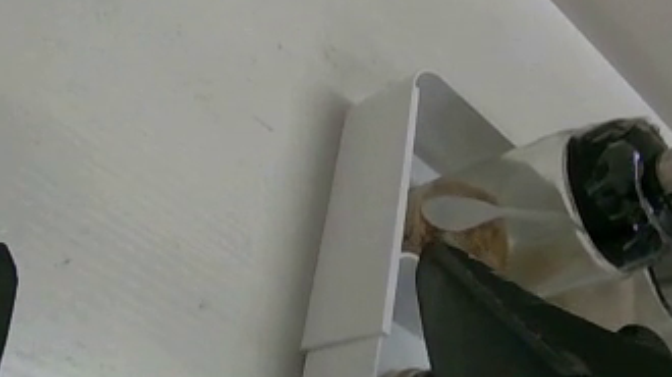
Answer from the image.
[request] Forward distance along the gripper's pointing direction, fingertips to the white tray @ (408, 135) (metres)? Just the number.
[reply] 0.135
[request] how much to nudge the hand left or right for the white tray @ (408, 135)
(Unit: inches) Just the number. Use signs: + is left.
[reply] -2.9
